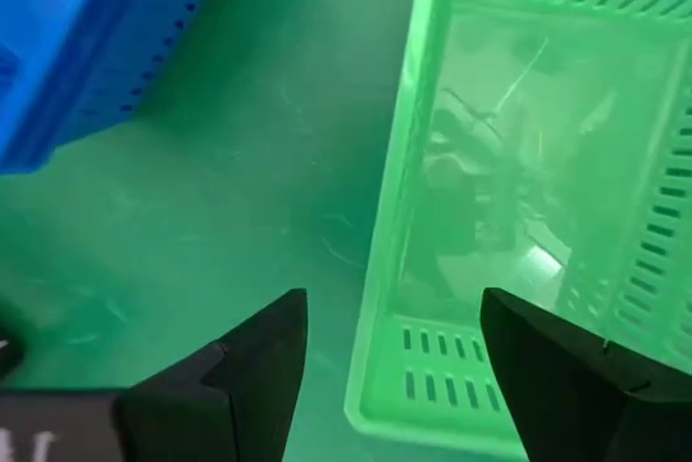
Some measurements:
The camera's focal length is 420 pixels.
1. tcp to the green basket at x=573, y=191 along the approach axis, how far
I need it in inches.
2.4 in.
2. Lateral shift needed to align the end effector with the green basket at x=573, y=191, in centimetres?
7.4 cm right.
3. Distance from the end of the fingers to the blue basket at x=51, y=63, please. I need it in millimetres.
98 mm.
